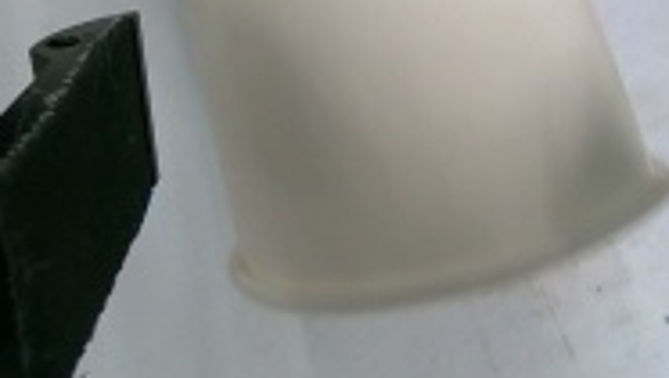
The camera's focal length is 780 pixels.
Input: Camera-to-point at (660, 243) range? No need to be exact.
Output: 24 cm
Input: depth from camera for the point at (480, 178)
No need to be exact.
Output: 12 cm
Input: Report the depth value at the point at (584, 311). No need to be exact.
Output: 22 cm
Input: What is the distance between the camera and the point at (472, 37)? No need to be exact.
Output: 12 cm
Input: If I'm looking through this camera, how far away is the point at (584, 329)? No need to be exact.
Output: 22 cm
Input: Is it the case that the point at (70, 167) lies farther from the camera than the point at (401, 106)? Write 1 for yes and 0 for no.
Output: 0
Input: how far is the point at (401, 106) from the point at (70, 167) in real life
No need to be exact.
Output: 5 cm
